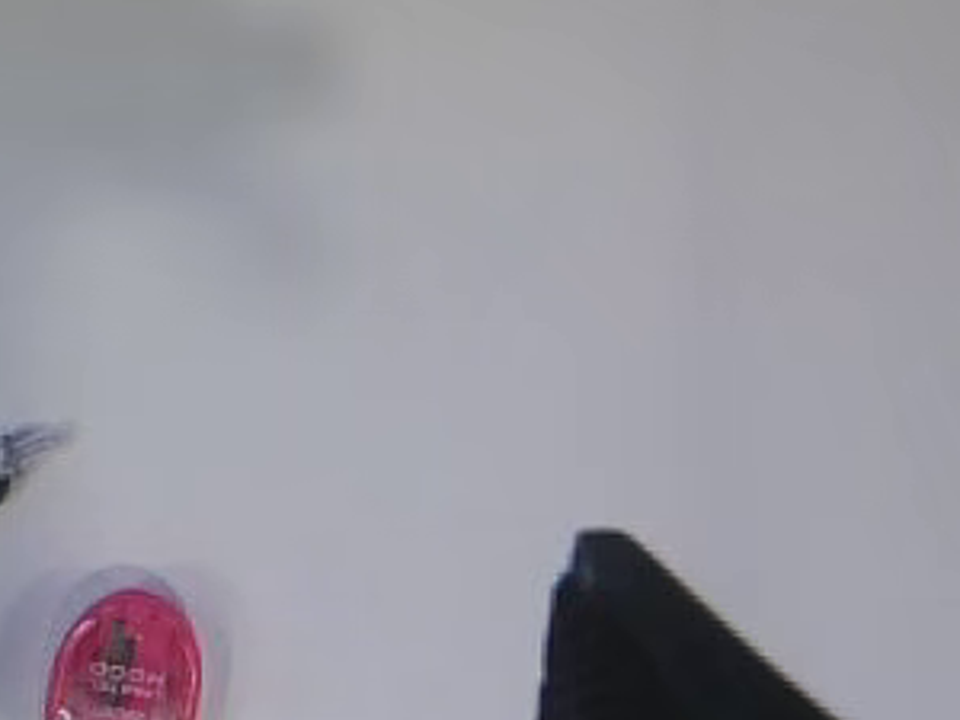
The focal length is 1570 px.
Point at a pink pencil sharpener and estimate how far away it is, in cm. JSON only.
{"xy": [129, 664], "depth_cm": 37.8}
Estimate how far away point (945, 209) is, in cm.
41.5
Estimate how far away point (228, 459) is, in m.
0.40
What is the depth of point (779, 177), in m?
0.42
